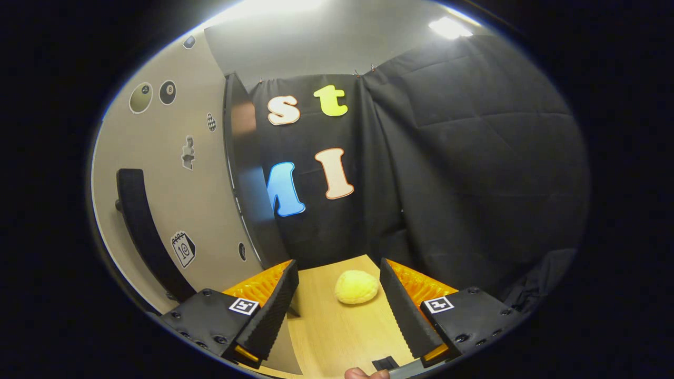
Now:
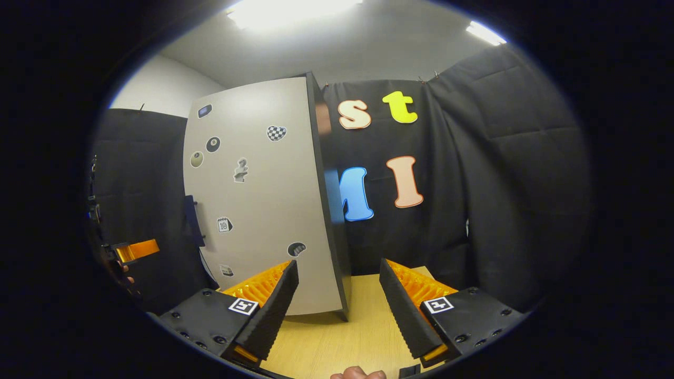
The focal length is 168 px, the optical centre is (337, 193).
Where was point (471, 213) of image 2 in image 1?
[403, 199]
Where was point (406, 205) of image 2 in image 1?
[337, 195]
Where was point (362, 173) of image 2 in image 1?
[290, 168]
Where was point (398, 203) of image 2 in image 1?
[329, 195]
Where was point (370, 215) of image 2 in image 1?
[302, 208]
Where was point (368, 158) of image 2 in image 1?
[296, 152]
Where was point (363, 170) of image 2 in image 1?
[291, 165]
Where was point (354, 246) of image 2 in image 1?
[289, 240]
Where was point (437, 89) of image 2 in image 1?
[370, 81]
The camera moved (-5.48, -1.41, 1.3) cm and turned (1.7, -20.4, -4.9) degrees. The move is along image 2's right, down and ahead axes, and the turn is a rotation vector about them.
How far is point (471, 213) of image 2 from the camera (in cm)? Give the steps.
In image 1: (403, 199)
Lens distortion: too large to triangulate
Estimated depth ≈ 65.3 cm
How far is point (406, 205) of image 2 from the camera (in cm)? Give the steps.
In image 1: (337, 195)
Lens distortion: small
With the camera's turn undone = (337, 195) rotated by (-1.7, 20.4, 4.9) degrees = (399, 203)
Disparity in x = 399 − 406 = -7 px, too small to triangulate
Estimated depth ≈ 84.6 cm
